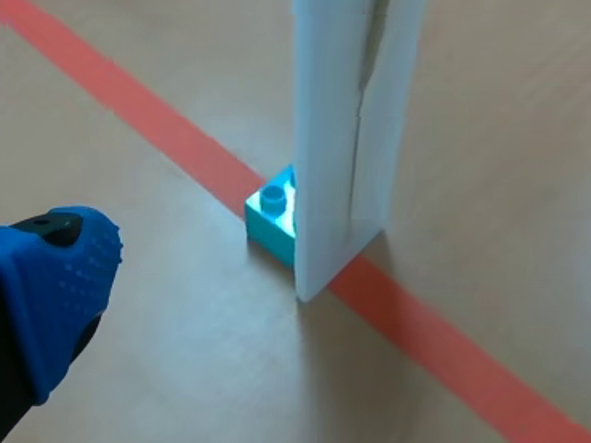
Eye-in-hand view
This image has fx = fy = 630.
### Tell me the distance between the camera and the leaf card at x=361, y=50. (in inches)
The depth is 6.1 inches.

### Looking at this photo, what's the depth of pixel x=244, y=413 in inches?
Close to 7.9 inches.

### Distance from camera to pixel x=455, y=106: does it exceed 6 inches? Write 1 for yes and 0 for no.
1

